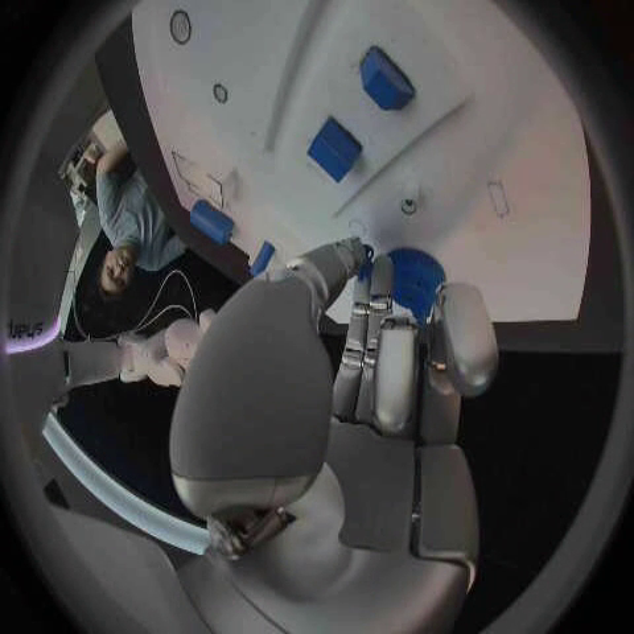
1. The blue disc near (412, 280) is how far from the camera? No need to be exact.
129 mm
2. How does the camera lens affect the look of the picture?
It gives a circular fisheye view with dark corners and curved edges.
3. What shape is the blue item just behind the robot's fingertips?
It looks round, like a disc.
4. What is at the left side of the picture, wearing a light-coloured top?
A person
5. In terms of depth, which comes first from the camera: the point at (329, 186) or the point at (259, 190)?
the point at (329, 186)
